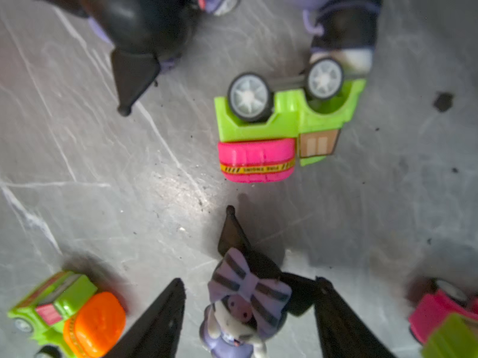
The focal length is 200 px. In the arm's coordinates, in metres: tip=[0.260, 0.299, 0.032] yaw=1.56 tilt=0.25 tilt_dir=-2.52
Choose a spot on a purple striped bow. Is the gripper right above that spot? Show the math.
Purple striped bow: at (247, 297)
Spot straight below the gripper: (245, 287)
Offset right in the image ≈ 0.003 m
Offset up in the image ≈ 0.005 m (measured parallel to the ground, though from here the point appears below the landing spot)
Image right, in the arm's axes = (cos(yaw), sin(yaw)) = (cos(1.56), sin(1.56)) = (0.011, 1.000)
Image up, in the arm's axes = (-sin(yaw), cos(yaw)) = (-1.000, 0.011)
Move = offset right * image right + offset up * image up = 0.003 * (0.011, 1.000) + 0.005 * (-1.000, 0.011) = (-0.005, 0.003) m
Target = tip + move = (0.260, 0.299) + (-0.005, 0.003) = (0.255, 0.302) m
Distance to move = sqrt((-0.005)^2 + 0.003^2) = 0.006 m
Lined up (within 0.02 m)? 0.006 < 0.02, so yes
